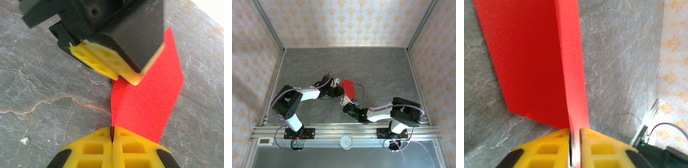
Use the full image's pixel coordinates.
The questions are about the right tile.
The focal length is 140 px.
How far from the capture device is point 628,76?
288 millimetres

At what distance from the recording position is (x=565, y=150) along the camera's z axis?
0.065 meters

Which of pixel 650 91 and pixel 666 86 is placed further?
pixel 666 86

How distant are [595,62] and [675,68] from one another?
1.773ft

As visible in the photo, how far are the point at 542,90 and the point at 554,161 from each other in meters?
0.044

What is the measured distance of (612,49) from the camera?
0.216 metres

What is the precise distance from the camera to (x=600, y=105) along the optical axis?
208 mm

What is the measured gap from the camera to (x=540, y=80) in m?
0.085

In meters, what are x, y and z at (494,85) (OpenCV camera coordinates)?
(-0.053, 0.000, 0.091)

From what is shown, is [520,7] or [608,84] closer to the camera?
[520,7]

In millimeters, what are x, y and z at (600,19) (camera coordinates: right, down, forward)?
(34, -85, 179)

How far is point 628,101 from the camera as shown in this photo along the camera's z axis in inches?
12.14

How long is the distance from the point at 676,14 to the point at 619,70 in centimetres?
46.0

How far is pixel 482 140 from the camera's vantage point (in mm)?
90

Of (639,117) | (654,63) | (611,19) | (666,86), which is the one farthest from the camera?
(666,86)

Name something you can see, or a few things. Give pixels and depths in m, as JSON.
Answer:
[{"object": "sheet", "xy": [530, 59], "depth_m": 0.082}]

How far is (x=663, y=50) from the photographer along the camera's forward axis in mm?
564

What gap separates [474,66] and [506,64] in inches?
0.69
